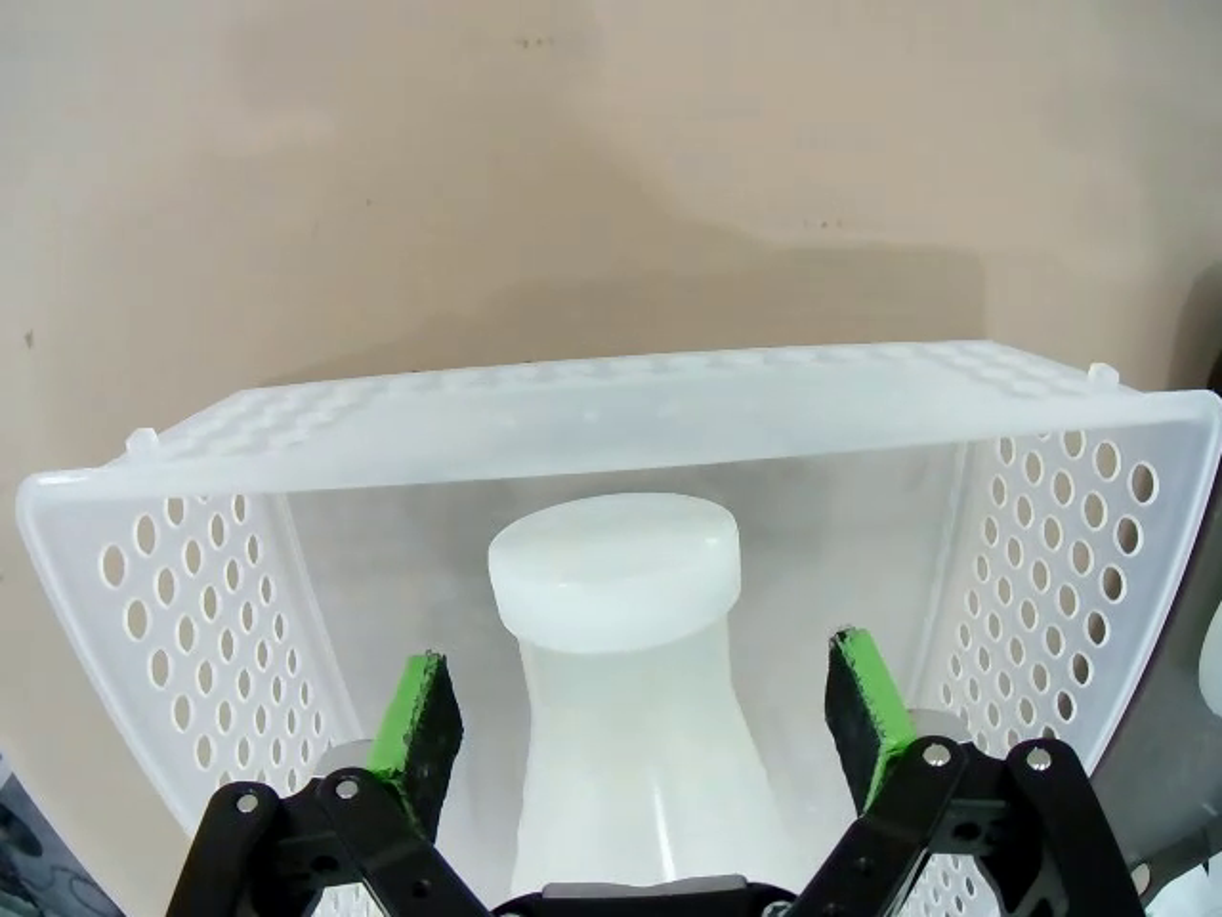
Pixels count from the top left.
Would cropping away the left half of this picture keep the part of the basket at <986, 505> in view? yes
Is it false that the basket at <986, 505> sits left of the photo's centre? yes
